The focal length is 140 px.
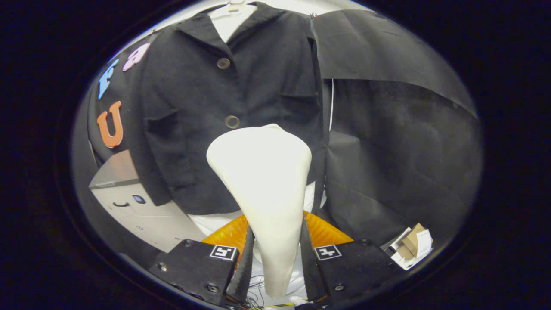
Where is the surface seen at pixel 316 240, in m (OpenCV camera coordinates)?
(0.027, 0.071, 0.081)

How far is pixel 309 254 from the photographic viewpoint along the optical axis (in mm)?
64

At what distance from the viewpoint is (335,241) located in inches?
2.95

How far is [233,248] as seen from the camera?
64mm

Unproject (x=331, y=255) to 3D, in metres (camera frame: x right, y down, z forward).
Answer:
(0.030, 0.066, 0.056)

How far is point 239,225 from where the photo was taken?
105 mm

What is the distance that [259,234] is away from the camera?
97mm

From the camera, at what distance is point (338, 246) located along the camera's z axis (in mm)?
64

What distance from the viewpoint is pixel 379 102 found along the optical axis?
47.2 cm

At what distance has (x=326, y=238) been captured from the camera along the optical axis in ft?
0.268

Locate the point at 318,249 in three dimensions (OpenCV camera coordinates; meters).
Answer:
(0.024, 0.067, 0.065)

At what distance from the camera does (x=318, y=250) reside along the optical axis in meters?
0.064
